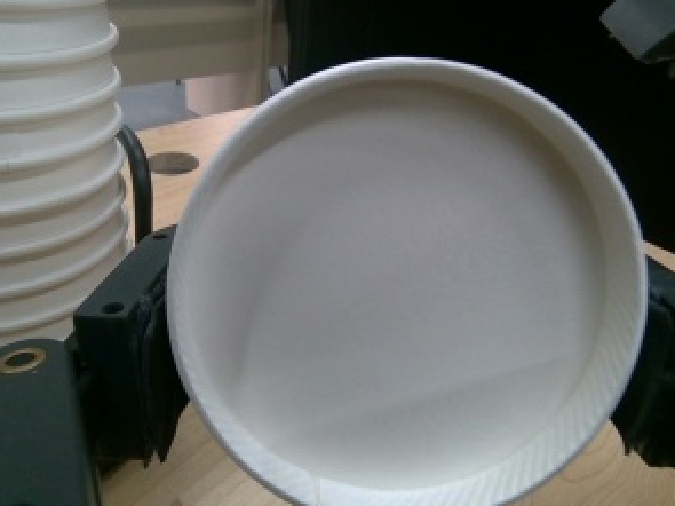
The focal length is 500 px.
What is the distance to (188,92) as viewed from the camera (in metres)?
2.371

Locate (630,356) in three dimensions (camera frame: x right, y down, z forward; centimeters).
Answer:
(4.5, 1.6, 7.7)

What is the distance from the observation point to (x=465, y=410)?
0.083m

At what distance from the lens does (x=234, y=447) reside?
0.077m

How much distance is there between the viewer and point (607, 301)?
0.081 meters

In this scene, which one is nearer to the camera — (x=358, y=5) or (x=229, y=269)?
(x=229, y=269)

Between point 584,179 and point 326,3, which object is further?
point 326,3

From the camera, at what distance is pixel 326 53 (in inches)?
57.58

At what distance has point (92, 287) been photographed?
17.4 centimetres

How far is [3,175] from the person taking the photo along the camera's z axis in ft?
0.435

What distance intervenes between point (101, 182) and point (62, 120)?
0.084ft

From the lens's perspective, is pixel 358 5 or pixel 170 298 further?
pixel 358 5

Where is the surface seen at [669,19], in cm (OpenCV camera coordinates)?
(5.6, -3.9, 8.4)

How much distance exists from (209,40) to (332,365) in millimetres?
1877

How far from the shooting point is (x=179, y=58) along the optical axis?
168.6 cm

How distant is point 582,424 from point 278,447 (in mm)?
48

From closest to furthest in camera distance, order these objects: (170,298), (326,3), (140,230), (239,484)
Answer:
(170,298) → (140,230) → (239,484) → (326,3)

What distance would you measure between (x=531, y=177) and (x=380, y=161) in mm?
24

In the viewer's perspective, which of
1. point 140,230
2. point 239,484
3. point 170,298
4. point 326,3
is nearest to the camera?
point 170,298

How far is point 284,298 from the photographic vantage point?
8.2 centimetres

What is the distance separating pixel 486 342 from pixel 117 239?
0.473ft

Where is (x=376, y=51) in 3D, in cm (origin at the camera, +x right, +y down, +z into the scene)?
(11.1, -57.6, 141.0)
